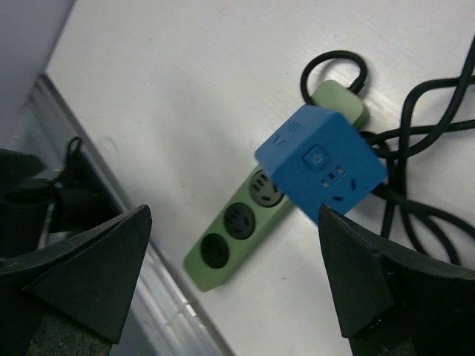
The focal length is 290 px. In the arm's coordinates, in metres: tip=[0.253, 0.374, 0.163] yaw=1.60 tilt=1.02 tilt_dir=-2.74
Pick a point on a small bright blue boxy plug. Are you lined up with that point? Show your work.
Small bright blue boxy plug: at (317, 159)
Spot straight below the gripper: (320, 201)
Error right in the picture ≈ 0.028 m
Error up in the picture ≈ 0.030 m
Picture right, in the arm's axes = (cos(yaw), sin(yaw)) = (cos(1.60), sin(1.60)) = (-0.029, 1.000)
Picture up, in the arm's axes = (-sin(yaw), cos(yaw)) = (-1.000, -0.029)
Move = error right * picture right + error up * picture up = 0.028 * (-0.029, 1.000) + 0.030 * (-1.000, -0.029) = (-0.031, 0.027) m
Target = tip + move = (0.253, 0.374) + (-0.031, 0.027) = (0.222, 0.401) m
Distance to move = sqrt((-0.031)^2 + 0.027^2) = 0.041 m
Lined up (within 0.02 m)? 0.041 >= 0.02, so no
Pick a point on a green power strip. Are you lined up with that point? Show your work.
Green power strip: at (257, 205)
Spot straight below the gripper: (320, 201)
Error right in the picture ≈ -0.052 m
Error up in the picture ≈ -0.003 m
Picture right, in the arm's axes = (cos(yaw), sin(yaw)) = (cos(1.60), sin(1.60)) = (-0.029, 1.000)
Picture up, in the arm's axes = (-sin(yaw), cos(yaw)) = (-1.000, -0.029)
Move = error right * picture right + error up * picture up = -0.052 * (-0.029, 1.000) + (-0.003) * (-1.000, -0.029) = (0.005, -0.052) m
Target = tip + move = (0.253, 0.374) + (0.005, -0.052) = (0.258, 0.322) m
Distance to move = sqrt(0.005^2 + (-0.052)^2) = 0.052 m
Lined up (within 0.02 m)? 0.052 >= 0.02, so no
